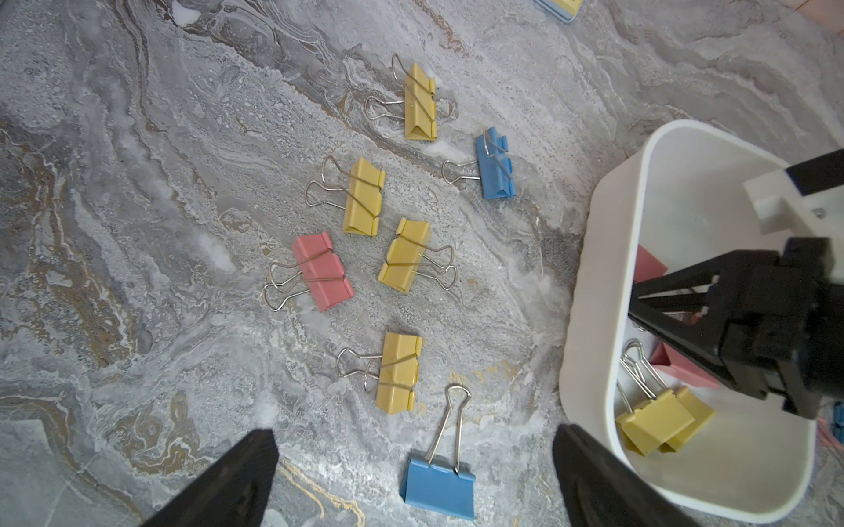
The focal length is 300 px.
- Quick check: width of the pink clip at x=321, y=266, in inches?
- About 1.1 in
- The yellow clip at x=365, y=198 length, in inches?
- About 2.0 in
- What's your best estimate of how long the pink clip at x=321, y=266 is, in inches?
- About 1.9 in
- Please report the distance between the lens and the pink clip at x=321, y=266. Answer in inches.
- About 8.1 in
